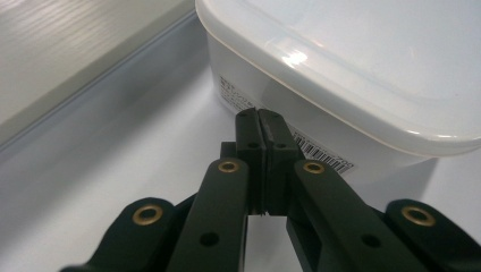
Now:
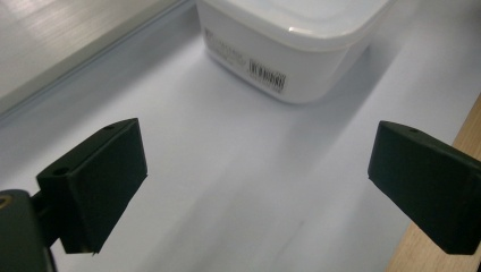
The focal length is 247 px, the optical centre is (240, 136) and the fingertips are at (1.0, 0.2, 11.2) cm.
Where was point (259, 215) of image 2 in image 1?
out of view
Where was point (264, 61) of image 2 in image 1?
[321, 142]
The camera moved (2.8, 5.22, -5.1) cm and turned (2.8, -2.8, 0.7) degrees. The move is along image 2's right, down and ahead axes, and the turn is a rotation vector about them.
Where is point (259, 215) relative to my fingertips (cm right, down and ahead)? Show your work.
Same point in image 1: out of view, so can't triangulate
Estimated depth: about 13.8 cm
Right of the camera = (x - centre x) * depth / focal length = (259 - 240) * 13.8 / 247 = 1.1 cm
Down from the camera = (y - centre y) * depth / focal length = (215 - 136) * 13.8 / 247 = 4.4 cm
Offset = (right, down, depth) - fingertips = (1.1, 4.4, 13.8) - (1.0, 0.2, 11.2) = (0.1, 4.2, 2.6) cm
Would the fingertips close on that exact spot? no
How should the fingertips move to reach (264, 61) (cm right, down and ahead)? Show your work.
Same point in image 1: (321, 142)
Lens distortion: small
With the camera's turn undone = (321, 142) rotated by (-2.8, 2.8, -0.7) degrees = (335, 153)
Shift in y = 153 - 61 = 92 px
Pixels from centre = 153 - 136 = 17 px
Depth = (focal length * move down - pixels from centre * move ahead) / shift = (247 * 5.22 - 17 * (-5.1)) / 92 = (1289.34 - (-86.7)) / 92 = 1376.04 / 92 = 15.0 cm
Right of the camera = (x - centre x) * depth / focal length = (264 - 240) * 15.0 / 247 = 1.5 cm
Down from the camera = (y - centre y) * depth / focal length = (61 - 136) * 15.0 / 247 = -4.6 cm
Offset = (right, down, depth) - fingertips = (1.5, -4.6, 15.0) - (1.0, 0.2, 11.2) = (0.5, -4.8, 3.8) cm
Would the fingertips close on that exact spot? no
